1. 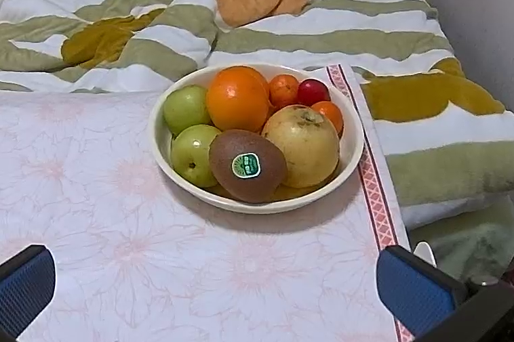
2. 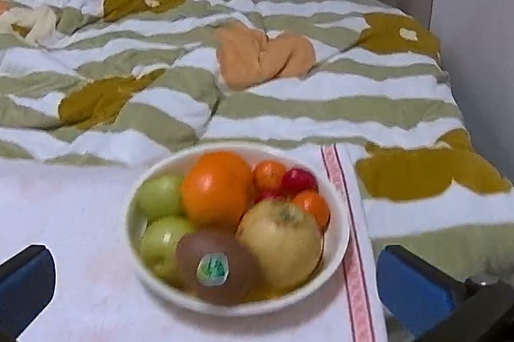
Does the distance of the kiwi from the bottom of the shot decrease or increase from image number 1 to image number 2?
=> Decrease
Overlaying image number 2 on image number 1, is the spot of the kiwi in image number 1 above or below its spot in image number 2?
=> Above
